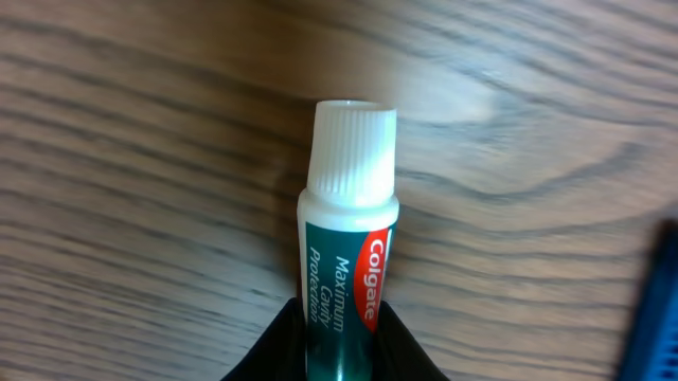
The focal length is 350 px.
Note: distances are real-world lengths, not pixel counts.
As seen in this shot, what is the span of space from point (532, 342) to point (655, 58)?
0.275 ft

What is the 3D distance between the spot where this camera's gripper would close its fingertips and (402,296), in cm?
2.0

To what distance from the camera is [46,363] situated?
0.108 metres

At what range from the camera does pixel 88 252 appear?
0.096m

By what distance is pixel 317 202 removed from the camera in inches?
2.86

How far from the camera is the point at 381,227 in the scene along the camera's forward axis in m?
0.072

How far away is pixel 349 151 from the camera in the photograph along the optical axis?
0.229 feet

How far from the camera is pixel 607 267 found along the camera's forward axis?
0.322 feet

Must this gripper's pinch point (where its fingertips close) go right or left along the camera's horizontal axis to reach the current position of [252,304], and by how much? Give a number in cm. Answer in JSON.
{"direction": "left", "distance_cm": 2.5}

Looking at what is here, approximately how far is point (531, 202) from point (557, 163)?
0.012m

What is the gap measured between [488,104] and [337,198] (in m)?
0.045

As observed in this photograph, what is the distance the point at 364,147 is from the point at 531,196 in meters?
0.052

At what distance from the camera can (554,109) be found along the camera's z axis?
0.084 m

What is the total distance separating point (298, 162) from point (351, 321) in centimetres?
4.0

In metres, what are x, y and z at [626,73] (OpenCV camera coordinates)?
(0.069, -0.028, 0.082)

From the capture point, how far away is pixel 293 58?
8.0 centimetres

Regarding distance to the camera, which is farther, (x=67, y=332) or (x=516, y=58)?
(x=67, y=332)

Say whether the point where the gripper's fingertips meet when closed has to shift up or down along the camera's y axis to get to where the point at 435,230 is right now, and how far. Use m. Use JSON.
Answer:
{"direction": "up", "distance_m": 0.023}

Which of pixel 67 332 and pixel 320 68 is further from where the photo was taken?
pixel 67 332

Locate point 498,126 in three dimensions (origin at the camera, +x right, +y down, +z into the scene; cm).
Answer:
(3.9, -1.6, 8.5)

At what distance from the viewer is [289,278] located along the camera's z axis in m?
0.099

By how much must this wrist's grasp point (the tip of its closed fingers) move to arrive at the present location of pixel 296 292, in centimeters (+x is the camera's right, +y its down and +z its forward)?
(-1.2, -0.4, 0.5)

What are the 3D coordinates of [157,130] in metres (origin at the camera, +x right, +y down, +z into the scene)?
(-0.046, -0.015, 0.085)

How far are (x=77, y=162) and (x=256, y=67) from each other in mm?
53
